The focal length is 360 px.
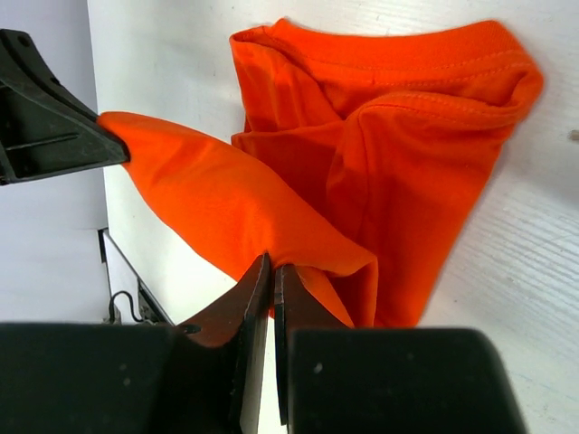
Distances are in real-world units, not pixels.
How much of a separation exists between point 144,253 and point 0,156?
0.438 m

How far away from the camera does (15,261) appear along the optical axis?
0.753 m

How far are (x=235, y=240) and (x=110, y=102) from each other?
56.3 centimetres

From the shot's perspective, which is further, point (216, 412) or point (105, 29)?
point (105, 29)

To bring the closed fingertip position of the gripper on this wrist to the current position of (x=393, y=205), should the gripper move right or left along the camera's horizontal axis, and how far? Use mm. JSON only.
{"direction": "right", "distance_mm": 74}

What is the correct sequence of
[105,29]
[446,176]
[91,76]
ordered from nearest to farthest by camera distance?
[446,176] → [105,29] → [91,76]

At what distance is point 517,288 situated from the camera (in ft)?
0.646

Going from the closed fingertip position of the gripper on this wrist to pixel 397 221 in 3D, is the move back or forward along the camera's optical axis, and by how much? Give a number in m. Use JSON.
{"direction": "forward", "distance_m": 0.082}

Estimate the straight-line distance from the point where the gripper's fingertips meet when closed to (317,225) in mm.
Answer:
34

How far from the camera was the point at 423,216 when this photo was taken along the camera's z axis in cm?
21.8

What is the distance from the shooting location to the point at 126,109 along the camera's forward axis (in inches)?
22.25

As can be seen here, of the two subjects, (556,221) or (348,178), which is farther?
(348,178)

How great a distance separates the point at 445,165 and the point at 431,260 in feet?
0.201

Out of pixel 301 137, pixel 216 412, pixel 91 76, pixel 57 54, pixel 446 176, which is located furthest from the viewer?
pixel 91 76

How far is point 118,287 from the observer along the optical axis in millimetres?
861

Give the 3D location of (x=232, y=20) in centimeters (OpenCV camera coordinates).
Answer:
(-5.2, -18.5, 32.1)

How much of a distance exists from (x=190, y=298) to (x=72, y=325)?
54.3cm

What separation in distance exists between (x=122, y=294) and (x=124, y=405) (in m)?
0.917

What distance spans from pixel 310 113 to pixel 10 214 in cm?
72.4

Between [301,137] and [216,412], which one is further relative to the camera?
[301,137]

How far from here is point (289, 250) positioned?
0.479 ft

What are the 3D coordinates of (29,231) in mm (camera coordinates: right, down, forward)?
(-552, 18, 743)

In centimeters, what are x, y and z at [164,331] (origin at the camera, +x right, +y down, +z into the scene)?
(-1.2, 1.0, 3.3)

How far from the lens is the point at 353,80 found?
9.37 inches

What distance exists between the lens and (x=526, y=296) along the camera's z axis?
0.637ft

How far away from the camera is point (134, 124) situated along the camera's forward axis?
24.3cm

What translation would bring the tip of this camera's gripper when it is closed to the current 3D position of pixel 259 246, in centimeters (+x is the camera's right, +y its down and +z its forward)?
(-0.7, -0.6, 0.8)
